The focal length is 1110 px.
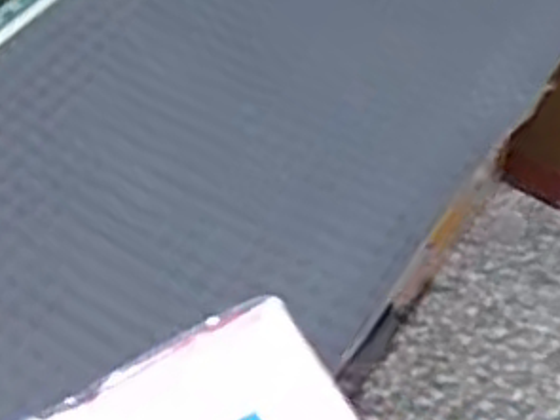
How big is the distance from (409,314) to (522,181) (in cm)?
23.3

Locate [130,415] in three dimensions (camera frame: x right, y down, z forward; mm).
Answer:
(-51, 69, 379)

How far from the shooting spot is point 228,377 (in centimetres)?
39.9

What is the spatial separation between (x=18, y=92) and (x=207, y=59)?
0.21 m

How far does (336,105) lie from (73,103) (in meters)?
0.29

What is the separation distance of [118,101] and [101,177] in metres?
0.09

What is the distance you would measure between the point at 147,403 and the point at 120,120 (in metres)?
0.88

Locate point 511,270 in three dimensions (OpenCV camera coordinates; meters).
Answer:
(0.278, 0.072, 1.398)

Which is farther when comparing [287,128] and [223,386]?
[287,128]

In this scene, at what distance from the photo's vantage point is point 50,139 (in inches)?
47.73

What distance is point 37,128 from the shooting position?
1.21 metres

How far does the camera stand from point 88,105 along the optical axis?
4.014ft

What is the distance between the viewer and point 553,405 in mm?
1272

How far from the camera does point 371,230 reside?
129.6 centimetres

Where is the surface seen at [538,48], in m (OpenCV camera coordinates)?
(0.261, -0.166, 1.157)

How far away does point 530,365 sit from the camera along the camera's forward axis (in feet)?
4.27

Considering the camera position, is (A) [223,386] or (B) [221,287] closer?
(A) [223,386]

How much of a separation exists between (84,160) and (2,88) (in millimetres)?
122

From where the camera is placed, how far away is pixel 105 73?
4.012ft

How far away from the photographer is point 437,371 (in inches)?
50.76
